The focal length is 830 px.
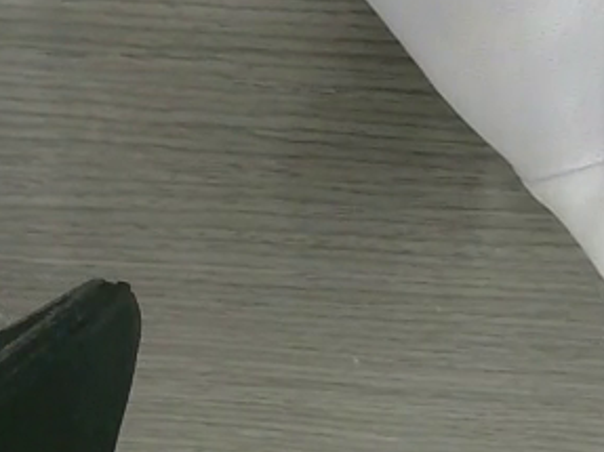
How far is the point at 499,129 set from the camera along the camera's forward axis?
0.192 metres

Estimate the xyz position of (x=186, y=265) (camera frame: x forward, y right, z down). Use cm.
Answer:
(21.9, -2.9, 1.0)

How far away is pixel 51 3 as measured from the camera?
0.201 m

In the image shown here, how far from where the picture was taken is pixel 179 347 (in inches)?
8.95

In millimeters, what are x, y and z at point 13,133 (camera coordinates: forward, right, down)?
(213, -71, -23)

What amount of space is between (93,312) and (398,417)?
0.380 feet

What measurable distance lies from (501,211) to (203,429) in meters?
0.103

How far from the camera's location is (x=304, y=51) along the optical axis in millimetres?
196

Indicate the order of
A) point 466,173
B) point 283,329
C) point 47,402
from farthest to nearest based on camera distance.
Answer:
point 283,329, point 466,173, point 47,402

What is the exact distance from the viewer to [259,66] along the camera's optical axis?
19.9cm

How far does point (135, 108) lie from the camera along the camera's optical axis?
20.6cm

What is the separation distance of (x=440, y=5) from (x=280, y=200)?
62 mm

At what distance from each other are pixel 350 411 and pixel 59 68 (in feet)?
0.380

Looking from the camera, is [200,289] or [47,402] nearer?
[47,402]

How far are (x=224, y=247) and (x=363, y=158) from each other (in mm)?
43

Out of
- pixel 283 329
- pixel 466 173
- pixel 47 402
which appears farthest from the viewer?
pixel 283 329

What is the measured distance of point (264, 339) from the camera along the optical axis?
22.3 cm

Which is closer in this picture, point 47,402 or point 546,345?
point 47,402

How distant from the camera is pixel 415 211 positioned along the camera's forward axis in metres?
0.206

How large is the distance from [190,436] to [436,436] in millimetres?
69

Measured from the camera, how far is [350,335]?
0.720ft

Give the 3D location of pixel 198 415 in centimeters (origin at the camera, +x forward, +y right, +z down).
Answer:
(23.3, -2.8, 5.2)
